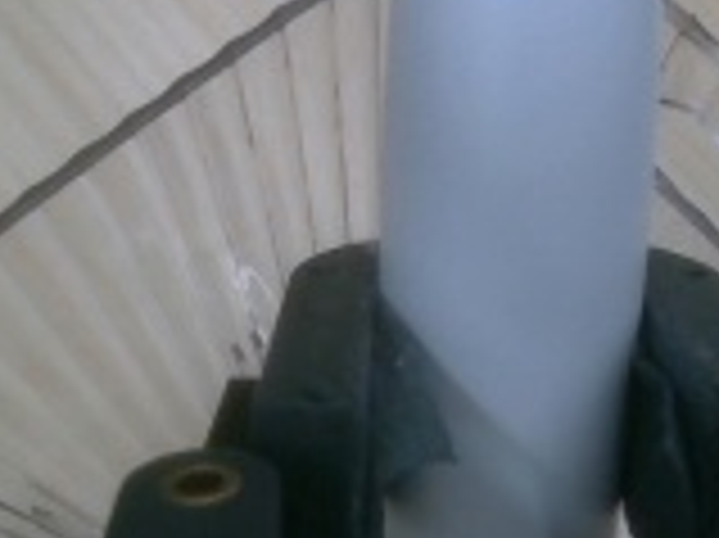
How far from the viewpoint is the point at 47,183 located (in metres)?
0.217

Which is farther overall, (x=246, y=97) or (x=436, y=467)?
(x=246, y=97)

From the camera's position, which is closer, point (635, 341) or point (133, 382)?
point (635, 341)

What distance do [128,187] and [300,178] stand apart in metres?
0.038

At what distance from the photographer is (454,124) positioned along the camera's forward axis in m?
0.080

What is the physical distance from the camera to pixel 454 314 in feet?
0.274

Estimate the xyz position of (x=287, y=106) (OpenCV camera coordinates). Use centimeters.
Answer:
(-1.6, -3.8, 22.8)

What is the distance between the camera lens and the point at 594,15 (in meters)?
0.077

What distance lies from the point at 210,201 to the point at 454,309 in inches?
5.60

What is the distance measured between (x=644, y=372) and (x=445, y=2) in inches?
1.42

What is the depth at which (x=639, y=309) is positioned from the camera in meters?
0.089

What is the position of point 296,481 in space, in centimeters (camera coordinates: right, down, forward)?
(-0.5, 1.6, 7.3)

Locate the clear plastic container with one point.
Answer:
[106, 278]

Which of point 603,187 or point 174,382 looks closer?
point 603,187

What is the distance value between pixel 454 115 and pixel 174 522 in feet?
0.125

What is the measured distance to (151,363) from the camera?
0.203m

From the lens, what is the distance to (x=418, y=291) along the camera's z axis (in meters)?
0.085

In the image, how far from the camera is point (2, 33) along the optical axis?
23.5 cm
